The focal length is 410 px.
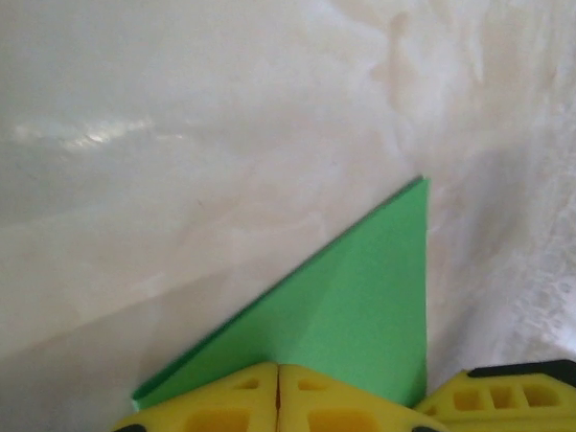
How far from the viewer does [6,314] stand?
2.04 inches

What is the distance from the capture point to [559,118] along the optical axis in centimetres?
21.9

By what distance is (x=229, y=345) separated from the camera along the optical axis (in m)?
0.081

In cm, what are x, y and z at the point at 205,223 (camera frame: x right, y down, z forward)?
(-1.4, 0.1, 7.2)

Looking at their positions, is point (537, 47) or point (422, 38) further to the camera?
point (537, 47)

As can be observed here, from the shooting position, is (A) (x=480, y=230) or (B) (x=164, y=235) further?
(A) (x=480, y=230)

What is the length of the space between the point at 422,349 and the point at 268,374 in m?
0.093

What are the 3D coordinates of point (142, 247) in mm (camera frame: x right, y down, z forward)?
(-23, 5, 64)

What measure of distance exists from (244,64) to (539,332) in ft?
1.109

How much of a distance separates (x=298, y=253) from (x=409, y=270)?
54mm

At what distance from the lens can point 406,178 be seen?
118mm

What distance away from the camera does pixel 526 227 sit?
220 mm

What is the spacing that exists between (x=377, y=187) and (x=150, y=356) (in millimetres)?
69

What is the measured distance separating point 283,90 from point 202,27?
2.0cm

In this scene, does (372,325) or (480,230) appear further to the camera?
(480,230)

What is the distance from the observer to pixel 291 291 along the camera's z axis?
3.59 inches

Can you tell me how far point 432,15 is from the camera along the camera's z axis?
11.0 cm

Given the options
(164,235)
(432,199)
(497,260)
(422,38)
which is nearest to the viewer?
(164,235)

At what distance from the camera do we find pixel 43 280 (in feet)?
0.178

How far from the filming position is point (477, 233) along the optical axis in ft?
0.554

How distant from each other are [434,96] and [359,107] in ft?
0.117

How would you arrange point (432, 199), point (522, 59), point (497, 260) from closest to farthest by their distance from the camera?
point (432, 199), point (522, 59), point (497, 260)

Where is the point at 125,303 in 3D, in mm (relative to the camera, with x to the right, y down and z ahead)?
(-26, 14, 64)
